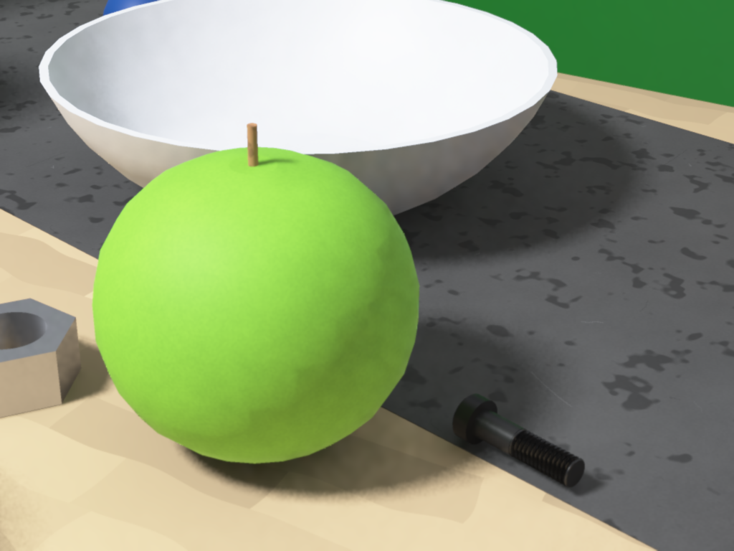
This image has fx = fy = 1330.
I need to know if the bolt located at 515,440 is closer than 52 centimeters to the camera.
yes
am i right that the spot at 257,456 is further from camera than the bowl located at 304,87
no
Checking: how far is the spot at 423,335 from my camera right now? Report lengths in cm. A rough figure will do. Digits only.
40
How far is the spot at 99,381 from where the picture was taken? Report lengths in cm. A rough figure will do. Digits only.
37
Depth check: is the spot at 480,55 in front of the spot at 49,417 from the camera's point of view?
no
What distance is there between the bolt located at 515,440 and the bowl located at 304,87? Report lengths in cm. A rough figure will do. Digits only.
25
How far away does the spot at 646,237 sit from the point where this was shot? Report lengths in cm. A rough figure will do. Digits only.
46
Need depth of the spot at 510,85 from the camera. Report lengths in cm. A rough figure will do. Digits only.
50
